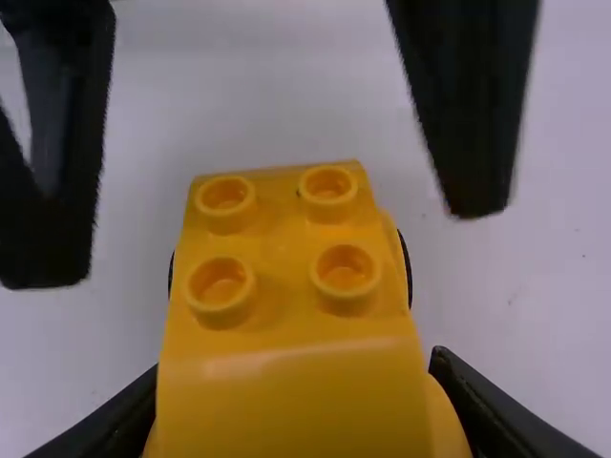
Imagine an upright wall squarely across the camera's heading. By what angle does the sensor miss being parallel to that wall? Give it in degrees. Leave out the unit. 49
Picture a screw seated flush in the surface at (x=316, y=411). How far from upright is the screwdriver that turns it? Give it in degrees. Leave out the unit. 40
